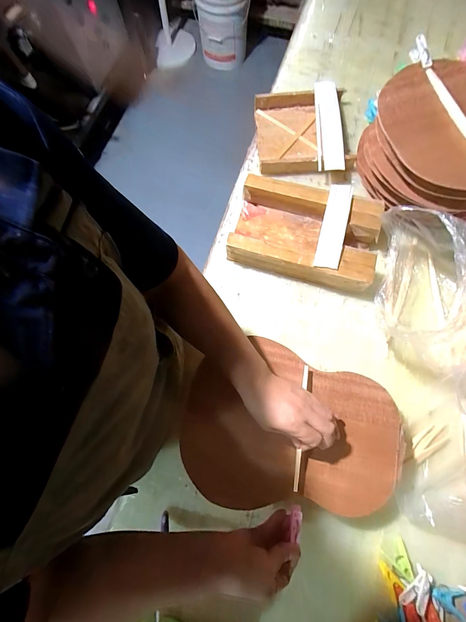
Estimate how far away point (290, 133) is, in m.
0.64
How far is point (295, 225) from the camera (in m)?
0.54
